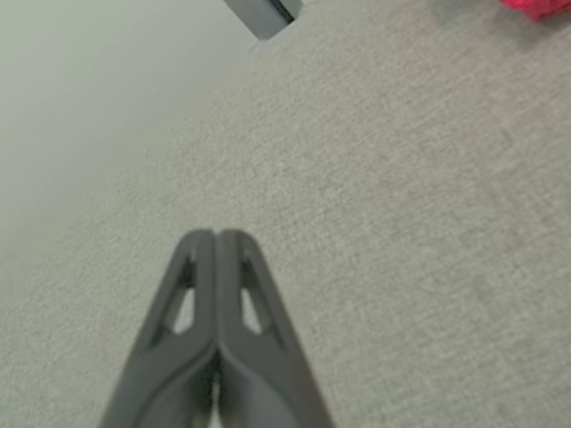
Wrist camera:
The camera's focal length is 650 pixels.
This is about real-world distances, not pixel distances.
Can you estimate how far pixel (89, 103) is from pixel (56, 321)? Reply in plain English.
The vector from pixel (56, 321) to pixel (89, 103) has a length of 46.6 cm.

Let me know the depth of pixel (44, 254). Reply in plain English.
The camera's distance to pixel (44, 254) comes out to 43.9 cm.

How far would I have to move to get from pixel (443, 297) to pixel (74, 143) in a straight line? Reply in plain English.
The actual distance between pixel (443, 297) and pixel (74, 143) is close to 68.0 cm.

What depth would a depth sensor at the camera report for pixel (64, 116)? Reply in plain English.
The distance from the camera to pixel (64, 116) is 77.8 cm.

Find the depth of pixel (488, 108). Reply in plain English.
In camera coordinates, pixel (488, 108) has a depth of 25.1 cm.

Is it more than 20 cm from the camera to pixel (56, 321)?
yes

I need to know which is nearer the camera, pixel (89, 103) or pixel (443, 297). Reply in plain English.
Of pixel (89, 103) and pixel (443, 297), the lower depth value goes to pixel (443, 297).

